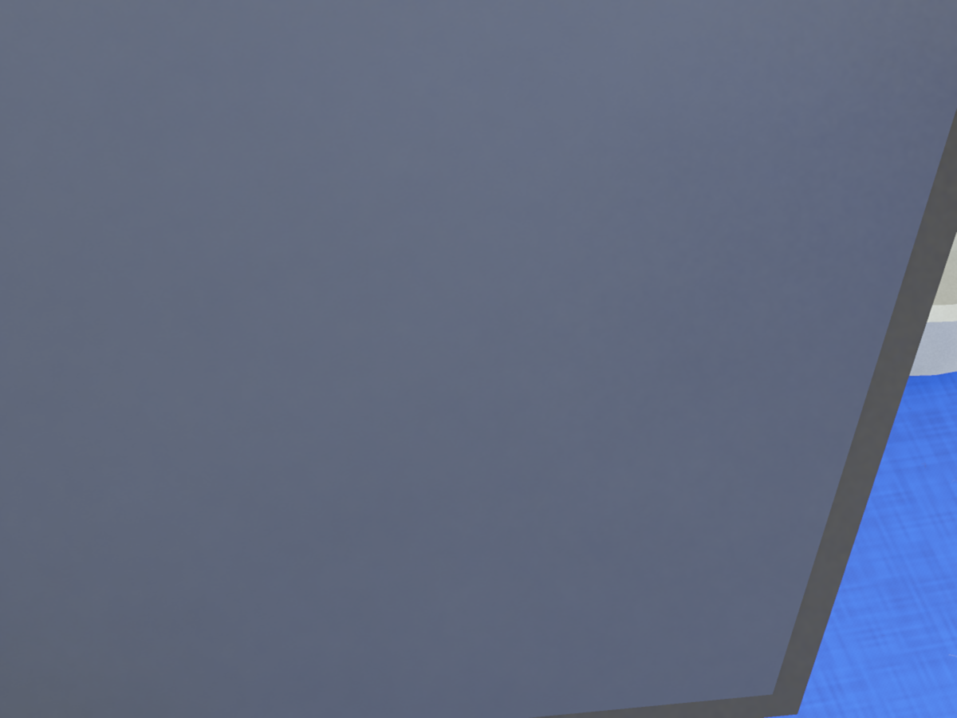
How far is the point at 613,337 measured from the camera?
0.519 meters

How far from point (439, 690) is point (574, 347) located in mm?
121

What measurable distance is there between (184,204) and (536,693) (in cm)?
19.4

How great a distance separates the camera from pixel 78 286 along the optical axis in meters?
0.479

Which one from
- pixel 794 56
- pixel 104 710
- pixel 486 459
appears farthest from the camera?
pixel 104 710

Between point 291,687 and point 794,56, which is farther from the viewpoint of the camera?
point 291,687

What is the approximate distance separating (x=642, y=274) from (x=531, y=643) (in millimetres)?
125

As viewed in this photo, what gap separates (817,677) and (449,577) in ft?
0.783

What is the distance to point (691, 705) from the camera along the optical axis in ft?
2.061

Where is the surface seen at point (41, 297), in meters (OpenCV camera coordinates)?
(-0.085, -0.012, 0.480)

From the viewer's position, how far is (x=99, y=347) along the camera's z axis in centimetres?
49.3

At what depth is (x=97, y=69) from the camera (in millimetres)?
441

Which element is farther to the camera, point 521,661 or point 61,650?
point 521,661

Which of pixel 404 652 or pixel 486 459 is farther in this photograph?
pixel 404 652

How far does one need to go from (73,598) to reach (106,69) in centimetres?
15.3

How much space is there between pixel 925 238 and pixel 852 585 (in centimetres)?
30.4

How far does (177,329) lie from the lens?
0.493m

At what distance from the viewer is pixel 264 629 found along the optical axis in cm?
57.1

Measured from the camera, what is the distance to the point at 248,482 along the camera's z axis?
53.2 cm

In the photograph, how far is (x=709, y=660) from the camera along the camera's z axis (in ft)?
2.013

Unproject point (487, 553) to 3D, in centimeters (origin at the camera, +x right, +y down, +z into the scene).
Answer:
(0.2, 4.4, 56.5)

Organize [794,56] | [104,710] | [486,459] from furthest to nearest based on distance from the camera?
[104,710]
[486,459]
[794,56]

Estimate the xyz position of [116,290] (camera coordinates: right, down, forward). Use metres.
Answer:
(-0.070, -0.013, 0.482)
